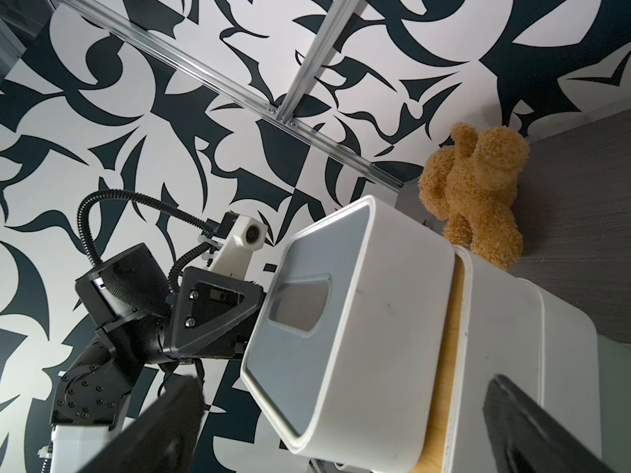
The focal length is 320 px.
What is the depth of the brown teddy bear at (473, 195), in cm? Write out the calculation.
Real size ≈ 18.3 cm
Edges: (419, 192), (515, 198)
Size in pixels = √((515 − 419)² + (198 − 192)²) = 96 px
Distance from the camera = focal length × real size / size in pixels = 320 × 18.3 / 96 = 61.0 cm
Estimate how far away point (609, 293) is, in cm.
38.9
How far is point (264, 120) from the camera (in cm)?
87.3
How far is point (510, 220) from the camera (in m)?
0.48
